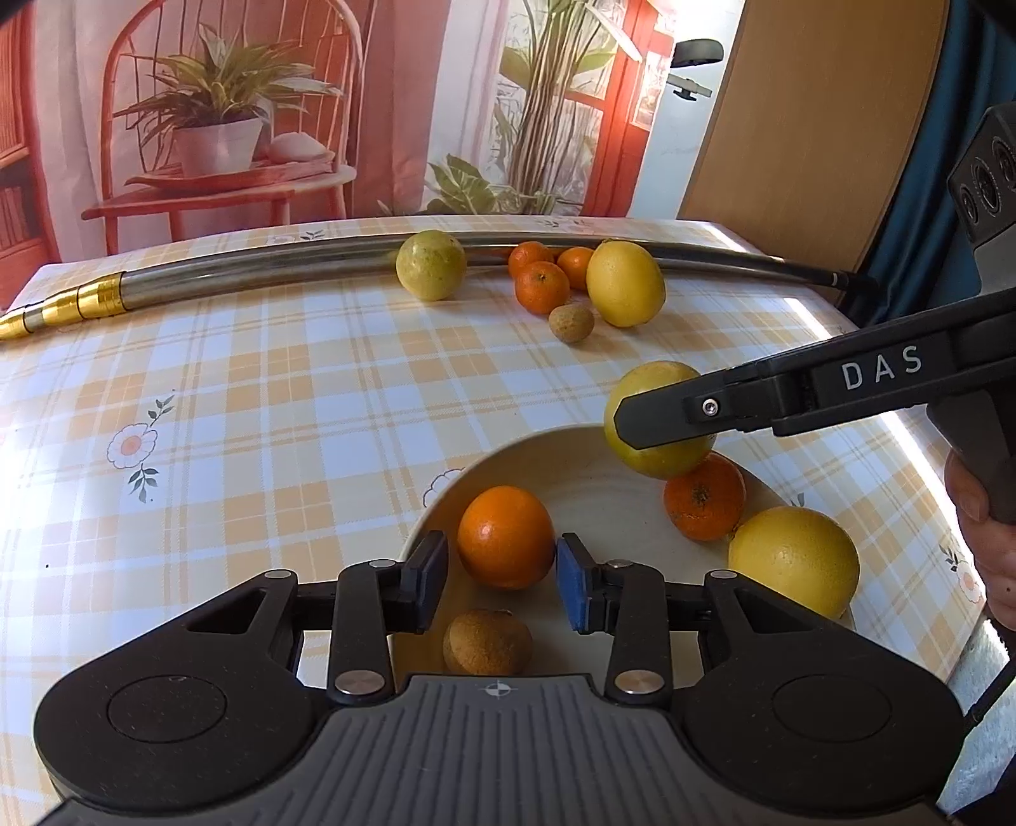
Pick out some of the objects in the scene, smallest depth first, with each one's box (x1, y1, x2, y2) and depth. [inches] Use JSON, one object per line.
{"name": "white plate", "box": [391, 425, 785, 690], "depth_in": 8.2}
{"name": "metal pole", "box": [0, 231, 872, 341], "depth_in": 12.1}
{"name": "green potted plant", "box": [114, 24, 342, 177], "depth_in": 18.5}

